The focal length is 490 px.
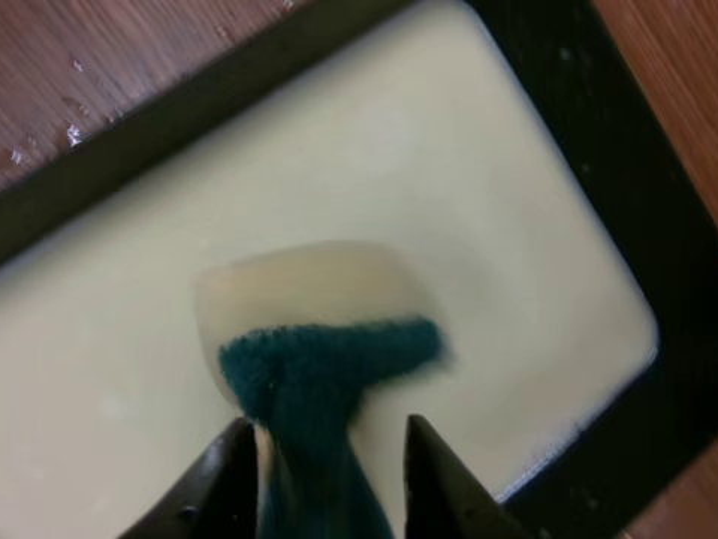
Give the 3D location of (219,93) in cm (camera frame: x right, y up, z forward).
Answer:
(-4.1, 5.1, 13.9)

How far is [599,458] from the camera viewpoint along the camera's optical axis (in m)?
0.180

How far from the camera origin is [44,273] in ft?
0.475

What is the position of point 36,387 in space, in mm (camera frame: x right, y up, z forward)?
(-101, -37, 145)

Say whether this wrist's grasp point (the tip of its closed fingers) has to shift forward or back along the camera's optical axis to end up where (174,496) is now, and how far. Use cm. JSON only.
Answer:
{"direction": "back", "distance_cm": 3.2}

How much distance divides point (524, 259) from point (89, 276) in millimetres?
154

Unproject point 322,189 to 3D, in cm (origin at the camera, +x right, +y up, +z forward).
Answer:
(-1.3, 2.8, 16.9)

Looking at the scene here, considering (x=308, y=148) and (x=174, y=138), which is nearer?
(x=174, y=138)

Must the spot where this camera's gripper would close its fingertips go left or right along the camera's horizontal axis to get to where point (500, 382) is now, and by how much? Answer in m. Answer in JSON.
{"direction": "right", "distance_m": 0.059}

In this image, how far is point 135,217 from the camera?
15.2 centimetres

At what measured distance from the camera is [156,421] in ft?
0.507

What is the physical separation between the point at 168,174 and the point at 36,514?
0.115 m

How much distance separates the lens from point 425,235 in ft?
0.589

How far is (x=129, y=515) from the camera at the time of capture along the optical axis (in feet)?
0.500

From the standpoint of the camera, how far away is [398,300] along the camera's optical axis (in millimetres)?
177

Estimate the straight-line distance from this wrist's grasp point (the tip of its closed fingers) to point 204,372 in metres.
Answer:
0.078

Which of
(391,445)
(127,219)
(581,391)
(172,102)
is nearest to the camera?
(172,102)

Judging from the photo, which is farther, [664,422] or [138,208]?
[664,422]

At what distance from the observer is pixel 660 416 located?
182 millimetres

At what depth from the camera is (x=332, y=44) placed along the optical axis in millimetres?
166

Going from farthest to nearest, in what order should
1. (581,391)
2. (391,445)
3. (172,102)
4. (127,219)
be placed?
(581,391)
(391,445)
(127,219)
(172,102)

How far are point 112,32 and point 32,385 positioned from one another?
0.116 m

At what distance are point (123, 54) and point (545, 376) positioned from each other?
19.0 cm

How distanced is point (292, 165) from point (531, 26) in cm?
9.8

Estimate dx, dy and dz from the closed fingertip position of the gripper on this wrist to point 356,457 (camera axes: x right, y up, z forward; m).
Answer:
(0.005, -0.032, 0.076)

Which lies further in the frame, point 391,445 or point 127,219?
point 391,445

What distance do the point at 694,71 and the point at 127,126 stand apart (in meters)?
0.233
